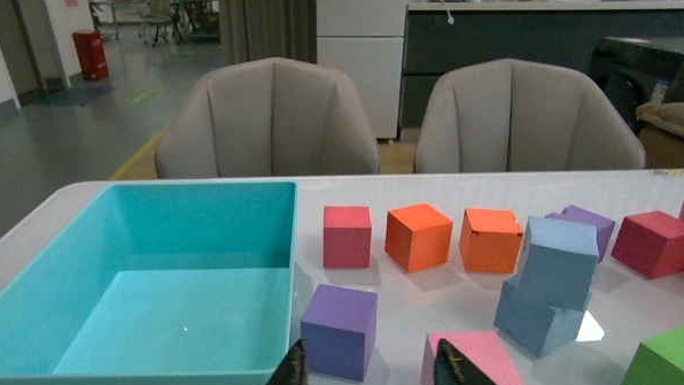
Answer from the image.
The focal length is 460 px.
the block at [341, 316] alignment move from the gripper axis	right: 14mm, then down: 188mm
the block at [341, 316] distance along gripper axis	240mm
